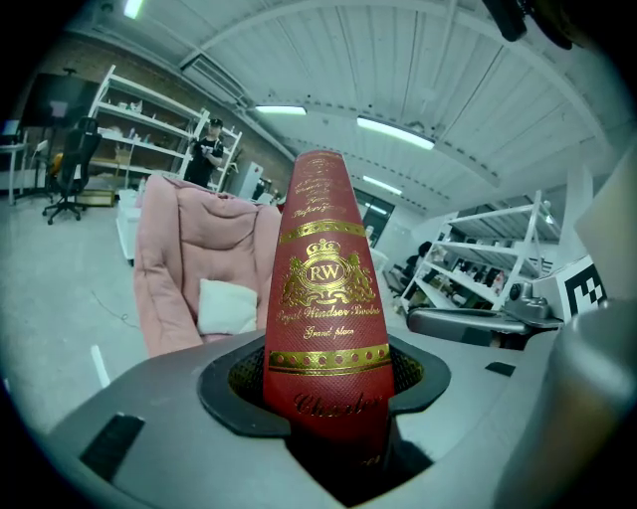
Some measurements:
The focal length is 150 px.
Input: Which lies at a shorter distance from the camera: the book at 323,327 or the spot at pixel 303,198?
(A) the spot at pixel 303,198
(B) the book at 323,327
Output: (B) the book at 323,327
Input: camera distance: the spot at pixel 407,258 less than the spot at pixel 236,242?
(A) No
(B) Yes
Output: (A) No
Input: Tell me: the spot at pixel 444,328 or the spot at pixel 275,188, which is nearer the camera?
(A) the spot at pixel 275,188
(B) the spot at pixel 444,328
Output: (B) the spot at pixel 444,328
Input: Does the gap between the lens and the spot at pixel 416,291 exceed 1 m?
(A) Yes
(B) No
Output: (A) Yes
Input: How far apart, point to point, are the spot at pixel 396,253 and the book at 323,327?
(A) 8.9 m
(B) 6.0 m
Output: (B) 6.0 m
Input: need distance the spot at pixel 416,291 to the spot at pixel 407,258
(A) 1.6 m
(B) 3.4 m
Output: (B) 3.4 m
